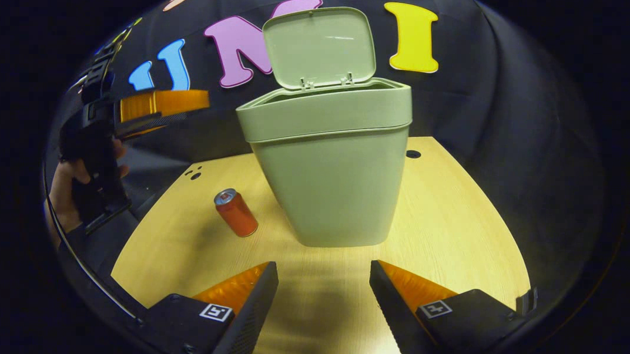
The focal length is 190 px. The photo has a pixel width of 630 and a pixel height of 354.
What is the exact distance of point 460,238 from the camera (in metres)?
0.263

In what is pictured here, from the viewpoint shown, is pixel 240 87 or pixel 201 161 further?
pixel 201 161

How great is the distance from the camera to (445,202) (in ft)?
1.137

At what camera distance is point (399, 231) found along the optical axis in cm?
32.0

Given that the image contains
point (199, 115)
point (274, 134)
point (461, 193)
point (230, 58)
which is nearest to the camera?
point (274, 134)

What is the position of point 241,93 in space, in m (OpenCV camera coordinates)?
(-0.235, -0.306, 0.516)

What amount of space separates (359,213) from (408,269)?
0.146 metres

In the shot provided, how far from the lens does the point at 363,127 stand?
0.566 ft

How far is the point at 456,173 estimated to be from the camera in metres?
0.417

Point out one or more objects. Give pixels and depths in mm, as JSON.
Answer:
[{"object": "red pop can", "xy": [236, 212], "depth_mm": 352}, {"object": "wooden desktop", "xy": [449, 233], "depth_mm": 279}, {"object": "pale green garbage bin", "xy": [332, 169], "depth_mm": 211}]

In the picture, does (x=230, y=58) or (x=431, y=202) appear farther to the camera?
(x=230, y=58)

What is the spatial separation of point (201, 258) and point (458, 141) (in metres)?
0.958

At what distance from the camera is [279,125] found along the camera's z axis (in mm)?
180

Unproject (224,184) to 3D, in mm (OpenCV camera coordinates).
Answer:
(-320, 25, 612)

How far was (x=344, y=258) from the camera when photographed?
0.300 metres

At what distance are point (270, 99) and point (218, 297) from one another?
311mm

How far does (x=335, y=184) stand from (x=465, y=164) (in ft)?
2.580

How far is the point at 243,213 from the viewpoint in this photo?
1.197 ft
